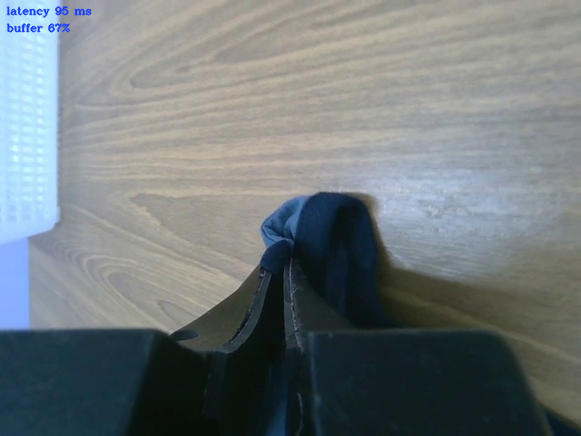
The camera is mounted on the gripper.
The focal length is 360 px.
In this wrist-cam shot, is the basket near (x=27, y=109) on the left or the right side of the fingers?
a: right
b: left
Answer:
b
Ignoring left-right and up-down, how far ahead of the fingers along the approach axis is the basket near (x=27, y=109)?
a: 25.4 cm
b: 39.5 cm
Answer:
a
